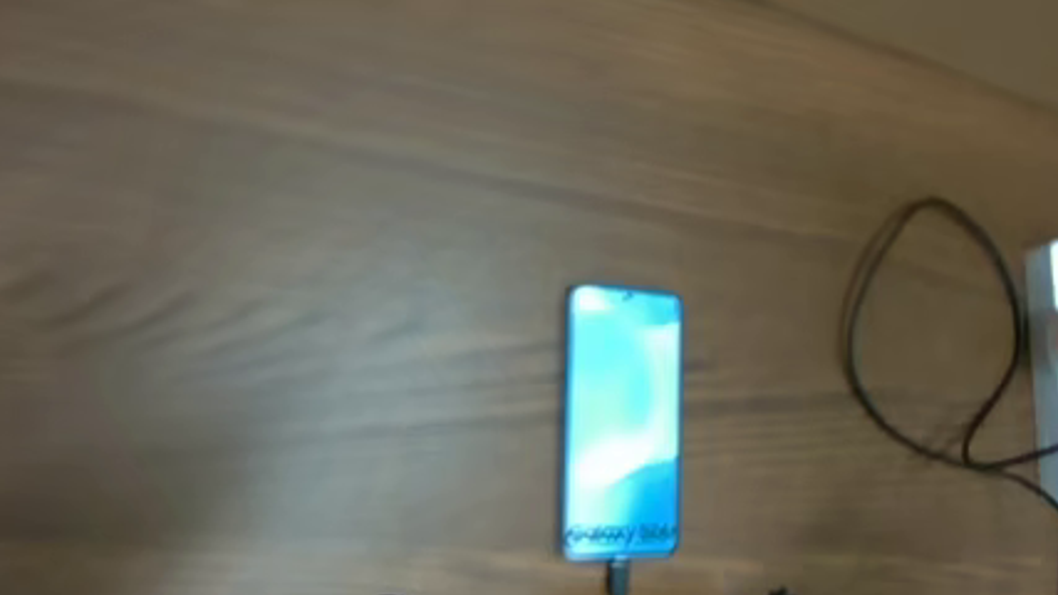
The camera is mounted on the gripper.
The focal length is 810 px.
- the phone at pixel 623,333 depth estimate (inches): 18.8
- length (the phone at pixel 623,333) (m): 0.156
